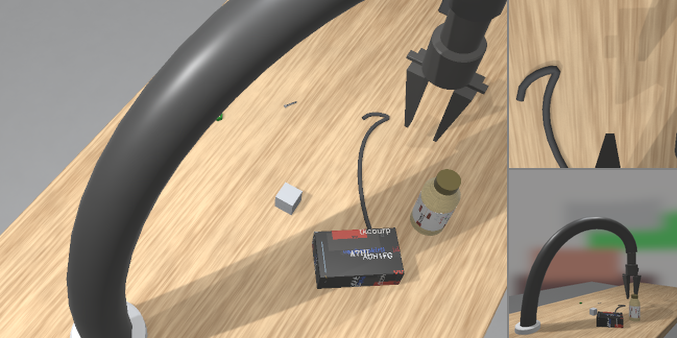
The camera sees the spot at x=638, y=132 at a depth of 8.2in.
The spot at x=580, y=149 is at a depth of 8.4in.
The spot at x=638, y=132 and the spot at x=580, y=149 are 2.0in apart.
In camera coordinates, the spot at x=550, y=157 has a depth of 8.5in.
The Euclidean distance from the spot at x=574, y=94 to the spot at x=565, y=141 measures 1.7in.
